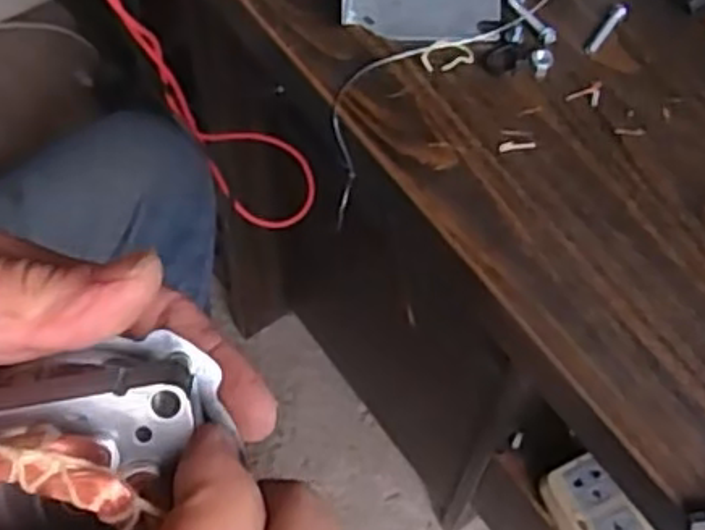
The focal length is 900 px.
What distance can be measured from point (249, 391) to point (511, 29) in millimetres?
185

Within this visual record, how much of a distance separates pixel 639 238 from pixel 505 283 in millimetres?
50

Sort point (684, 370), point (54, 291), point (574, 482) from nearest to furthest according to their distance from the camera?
point (54, 291), point (684, 370), point (574, 482)

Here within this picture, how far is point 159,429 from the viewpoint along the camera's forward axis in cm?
19.3

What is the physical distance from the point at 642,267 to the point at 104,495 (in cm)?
19.1

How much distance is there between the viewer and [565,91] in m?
0.333

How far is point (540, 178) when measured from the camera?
31.5 centimetres

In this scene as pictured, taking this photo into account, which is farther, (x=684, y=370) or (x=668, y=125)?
(x=668, y=125)

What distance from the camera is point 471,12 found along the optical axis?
0.349m

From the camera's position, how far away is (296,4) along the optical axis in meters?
0.353

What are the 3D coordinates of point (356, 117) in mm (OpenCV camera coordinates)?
(2, -55, 327)

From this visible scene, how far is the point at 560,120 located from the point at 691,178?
0.050 meters

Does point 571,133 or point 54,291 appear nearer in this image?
point 54,291

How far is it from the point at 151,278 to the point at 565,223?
15.9 cm

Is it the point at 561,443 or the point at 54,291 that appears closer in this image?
the point at 54,291

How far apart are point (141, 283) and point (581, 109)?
19.6cm

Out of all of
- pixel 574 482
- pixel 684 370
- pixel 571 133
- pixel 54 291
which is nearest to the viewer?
pixel 54 291

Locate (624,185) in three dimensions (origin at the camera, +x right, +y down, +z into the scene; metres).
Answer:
(0.096, -0.029, 0.314)

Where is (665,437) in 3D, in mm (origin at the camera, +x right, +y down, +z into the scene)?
(93, 51, 273)

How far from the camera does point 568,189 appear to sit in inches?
12.32

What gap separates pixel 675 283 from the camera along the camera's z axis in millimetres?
297

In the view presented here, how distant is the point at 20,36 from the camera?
1333mm

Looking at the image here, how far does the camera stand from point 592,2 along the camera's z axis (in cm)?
35.3
